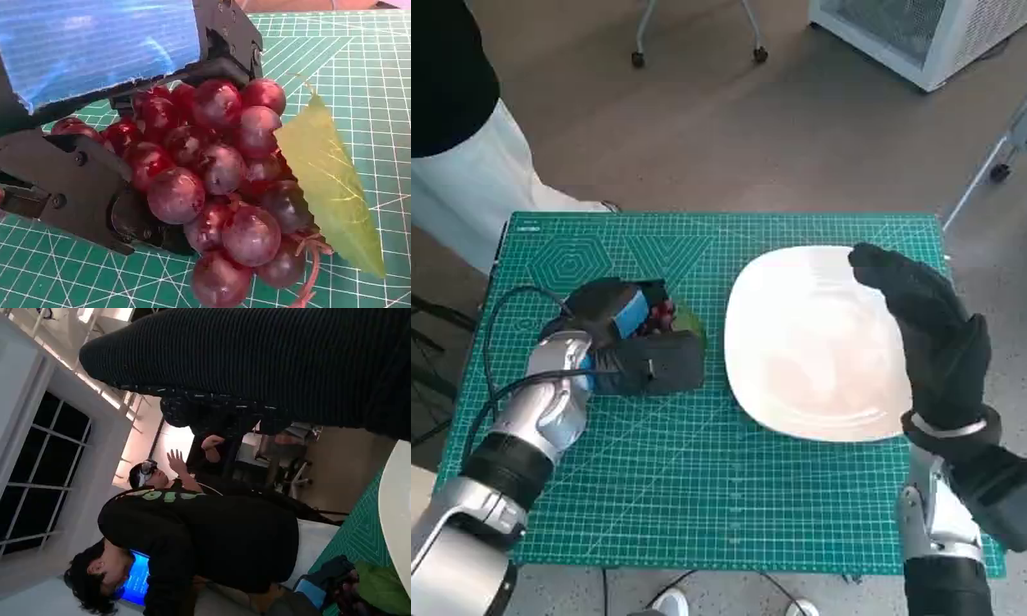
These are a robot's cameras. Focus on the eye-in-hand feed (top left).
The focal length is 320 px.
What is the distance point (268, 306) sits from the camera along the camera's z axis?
11.8cm

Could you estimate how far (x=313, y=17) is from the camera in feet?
0.86

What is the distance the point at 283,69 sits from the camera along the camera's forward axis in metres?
0.22

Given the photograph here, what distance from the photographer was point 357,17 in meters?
0.26

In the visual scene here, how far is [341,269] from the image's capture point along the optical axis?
0.403 ft
